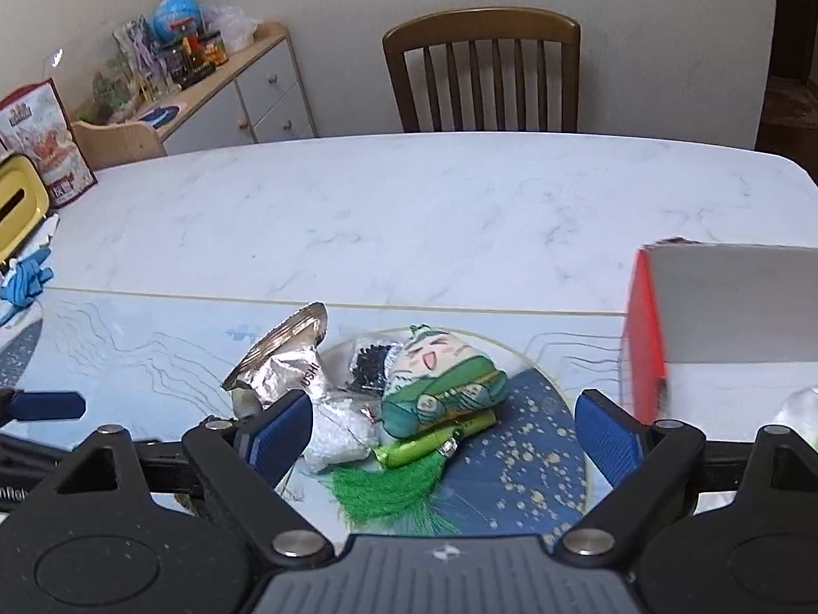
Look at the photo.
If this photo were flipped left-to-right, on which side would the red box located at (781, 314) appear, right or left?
left
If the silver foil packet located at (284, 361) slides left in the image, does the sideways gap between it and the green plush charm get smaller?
no
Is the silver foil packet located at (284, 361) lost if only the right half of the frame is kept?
yes
